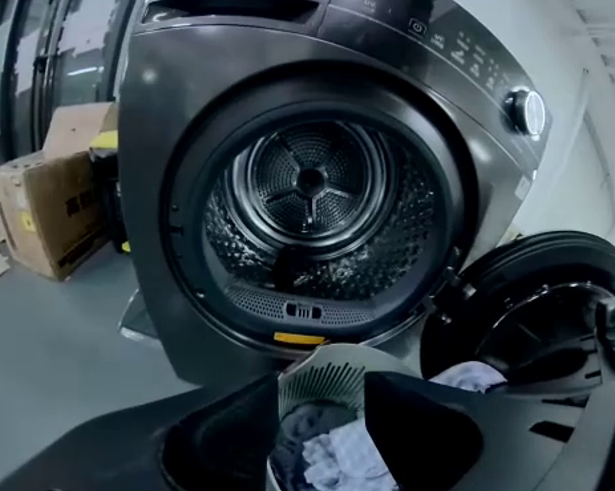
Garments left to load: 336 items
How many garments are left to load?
336 items
what is distance of the basket at x=324, y=366 to the camera
379 millimeters.
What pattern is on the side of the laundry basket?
Narrow vertical slots
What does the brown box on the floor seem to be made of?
Cardboard
Need depth of the drum at x=314, y=190 from the camera.
699 millimeters.
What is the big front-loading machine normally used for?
It is used for washing or drying clothes.
